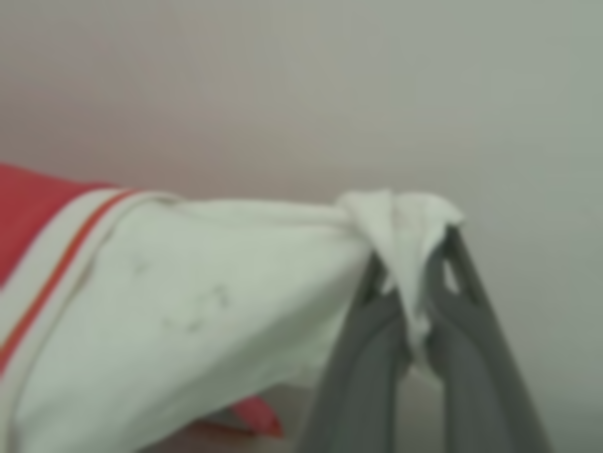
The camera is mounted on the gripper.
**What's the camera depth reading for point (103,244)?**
Around 0.141 m

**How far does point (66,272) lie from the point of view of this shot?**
Around 0.139 m

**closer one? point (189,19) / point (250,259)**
Point (250,259)

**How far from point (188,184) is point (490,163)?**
Around 0.191 m

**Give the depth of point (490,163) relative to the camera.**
Around 0.264 m

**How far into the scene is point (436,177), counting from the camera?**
Around 0.280 m

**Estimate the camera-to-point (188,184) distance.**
Around 0.336 m

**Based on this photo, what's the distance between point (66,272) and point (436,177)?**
Around 0.200 m

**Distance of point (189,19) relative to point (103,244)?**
Around 0.169 m

